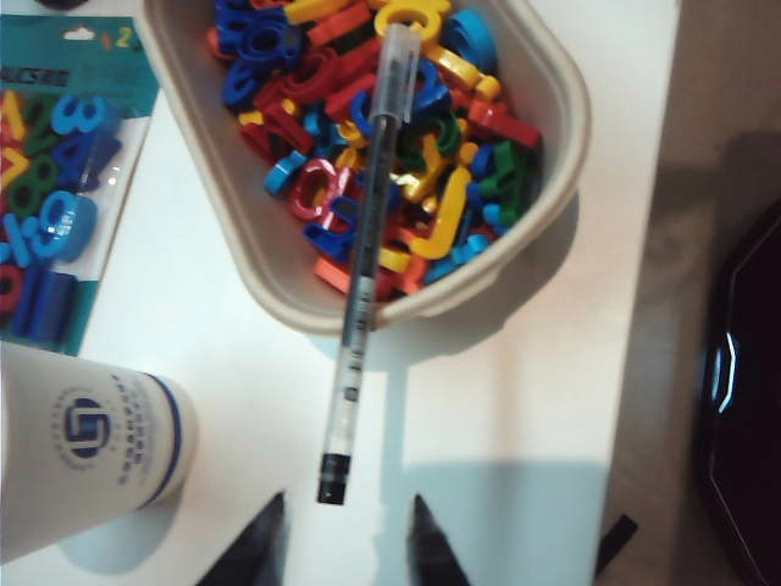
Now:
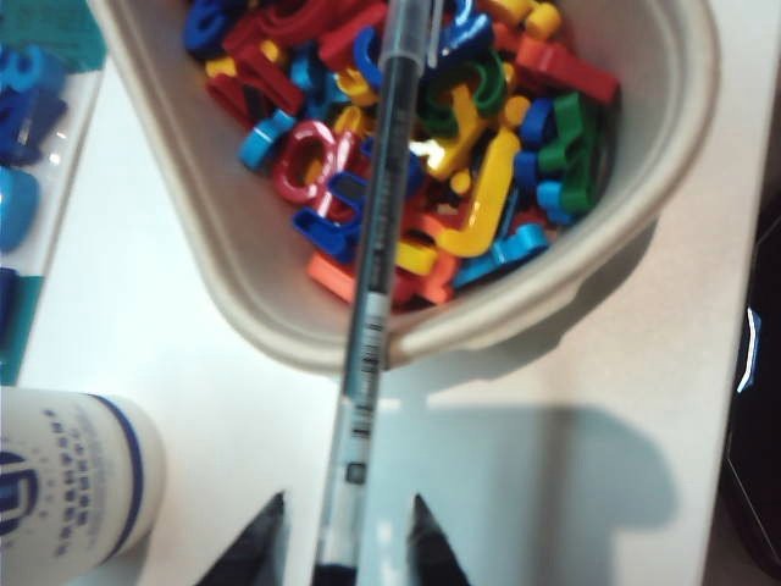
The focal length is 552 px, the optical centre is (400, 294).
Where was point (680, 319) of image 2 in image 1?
[591, 306]
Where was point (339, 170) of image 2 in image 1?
[339, 195]
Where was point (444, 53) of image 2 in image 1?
[416, 111]
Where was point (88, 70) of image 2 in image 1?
[139, 115]
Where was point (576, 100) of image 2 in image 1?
[509, 146]
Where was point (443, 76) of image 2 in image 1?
[415, 128]
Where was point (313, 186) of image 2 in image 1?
[319, 207]
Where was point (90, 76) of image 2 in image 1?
[141, 120]
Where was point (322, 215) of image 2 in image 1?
[326, 228]
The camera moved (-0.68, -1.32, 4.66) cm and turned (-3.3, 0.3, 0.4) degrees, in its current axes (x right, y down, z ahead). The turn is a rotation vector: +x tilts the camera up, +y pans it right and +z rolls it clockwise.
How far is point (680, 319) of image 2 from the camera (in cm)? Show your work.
Match in image 1: (591, 306)
Lens distortion: small
With the camera's turn undone = (591, 306) rotated by (3.3, -0.3, -0.4) degrees = (588, 273)
Disparity in x = 588 - 680 = -92 px
Pixels from centre = 588 - 400 = 188 px
Depth = (focal length × move right - pixels from centre × move ahead) / disparity = (552 × (-0.68) - 188 × 4.66) / (-92) = (-375.36 - 876.08) / (-92) = -1251.44 / (-92) = 13.6 cm
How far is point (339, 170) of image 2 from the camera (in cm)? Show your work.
Match in image 1: (339, 195)
Lens distortion: small
With the camera's turn undone = (339, 195) rotated by (3.3, -0.3, -0.4) degrees = (335, 162)
Disparity in y = 162 - 170 = -8 px, too small to triangulate
Estimated depth ≈ 14.7 cm
